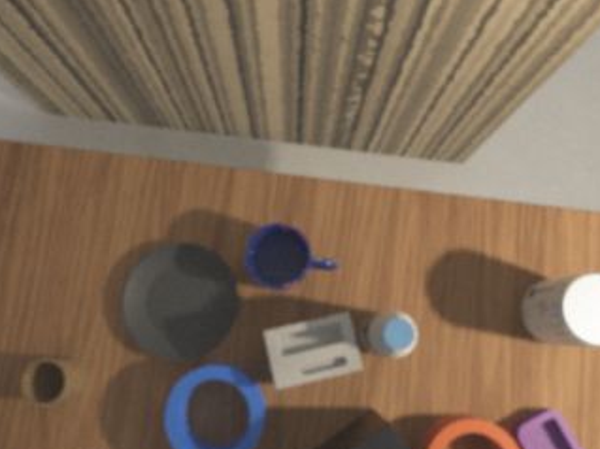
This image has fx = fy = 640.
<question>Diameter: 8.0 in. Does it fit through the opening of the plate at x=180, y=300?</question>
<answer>no</answer>
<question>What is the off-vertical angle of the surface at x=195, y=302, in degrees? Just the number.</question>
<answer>90</answer>
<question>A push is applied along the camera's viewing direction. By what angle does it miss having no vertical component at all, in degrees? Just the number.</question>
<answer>80</answer>
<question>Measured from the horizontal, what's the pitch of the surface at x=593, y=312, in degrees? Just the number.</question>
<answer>0</answer>
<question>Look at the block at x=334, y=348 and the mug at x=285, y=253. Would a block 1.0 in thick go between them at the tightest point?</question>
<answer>yes</answer>
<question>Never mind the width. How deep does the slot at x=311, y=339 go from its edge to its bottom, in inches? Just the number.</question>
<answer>0.6</answer>
